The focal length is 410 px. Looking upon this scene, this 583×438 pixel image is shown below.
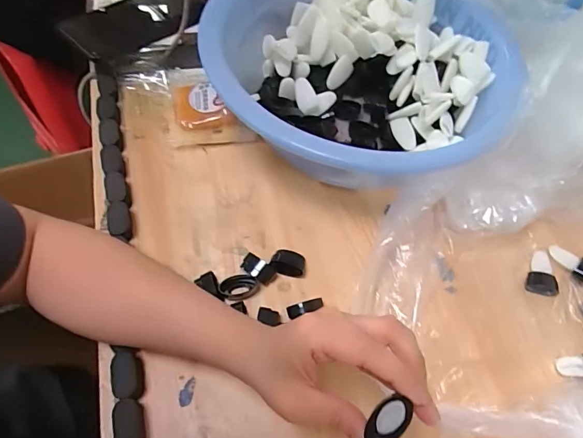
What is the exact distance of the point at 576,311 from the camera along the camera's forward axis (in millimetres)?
383

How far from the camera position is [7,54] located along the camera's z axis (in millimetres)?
935

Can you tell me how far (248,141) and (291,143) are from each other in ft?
0.461

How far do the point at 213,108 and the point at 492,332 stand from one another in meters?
0.378

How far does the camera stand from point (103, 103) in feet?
1.684

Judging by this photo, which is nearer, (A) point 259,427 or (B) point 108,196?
(A) point 259,427

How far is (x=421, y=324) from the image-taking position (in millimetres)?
370

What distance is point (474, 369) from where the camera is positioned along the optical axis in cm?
34.3

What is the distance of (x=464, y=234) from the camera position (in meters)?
0.409

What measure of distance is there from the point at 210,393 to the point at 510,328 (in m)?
0.288

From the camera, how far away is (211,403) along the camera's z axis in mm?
341

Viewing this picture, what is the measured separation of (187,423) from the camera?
1.097 feet

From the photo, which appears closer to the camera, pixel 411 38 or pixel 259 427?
pixel 259 427

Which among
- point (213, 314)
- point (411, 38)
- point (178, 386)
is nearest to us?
point (213, 314)

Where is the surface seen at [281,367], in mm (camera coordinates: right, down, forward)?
(-5, 92, 249)

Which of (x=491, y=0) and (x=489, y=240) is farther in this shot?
(x=491, y=0)

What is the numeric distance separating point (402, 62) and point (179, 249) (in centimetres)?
32.7

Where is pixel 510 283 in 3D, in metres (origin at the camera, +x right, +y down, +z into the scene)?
(0.235, 0.069, 0.402)

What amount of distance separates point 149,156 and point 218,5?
194 mm

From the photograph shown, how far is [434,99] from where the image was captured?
0.465 metres

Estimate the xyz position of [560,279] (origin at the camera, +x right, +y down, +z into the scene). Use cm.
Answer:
(30.1, 6.7, 41.2)

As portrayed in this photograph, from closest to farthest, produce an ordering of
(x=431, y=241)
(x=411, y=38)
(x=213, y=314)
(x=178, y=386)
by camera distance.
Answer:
(x=213, y=314), (x=178, y=386), (x=431, y=241), (x=411, y=38)

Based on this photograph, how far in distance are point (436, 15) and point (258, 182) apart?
0.325 meters
